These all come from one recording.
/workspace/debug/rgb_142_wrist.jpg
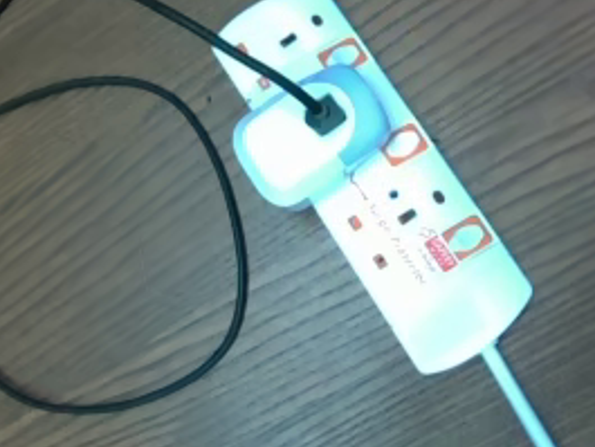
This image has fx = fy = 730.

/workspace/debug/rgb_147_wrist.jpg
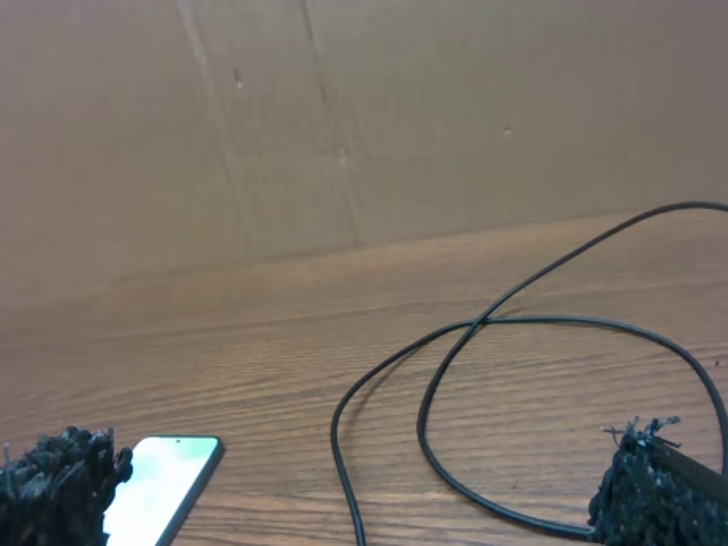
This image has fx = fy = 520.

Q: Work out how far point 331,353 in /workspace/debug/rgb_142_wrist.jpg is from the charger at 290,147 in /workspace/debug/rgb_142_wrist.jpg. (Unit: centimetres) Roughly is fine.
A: approx 11 cm
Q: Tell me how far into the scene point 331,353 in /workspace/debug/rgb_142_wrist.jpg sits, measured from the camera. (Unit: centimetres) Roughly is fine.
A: Somewhere near 39 cm.
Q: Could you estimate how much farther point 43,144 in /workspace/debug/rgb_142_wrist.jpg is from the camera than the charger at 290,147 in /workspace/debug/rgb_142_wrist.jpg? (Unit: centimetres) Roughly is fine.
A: Just about 9 cm.
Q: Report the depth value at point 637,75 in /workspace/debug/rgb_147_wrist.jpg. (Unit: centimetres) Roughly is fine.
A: Roughly 52 cm from the viewpoint.
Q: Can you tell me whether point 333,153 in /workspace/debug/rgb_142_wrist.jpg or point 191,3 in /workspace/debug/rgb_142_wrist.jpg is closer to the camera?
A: Point 333,153 in /workspace/debug/rgb_142_wrist.jpg sits closer.
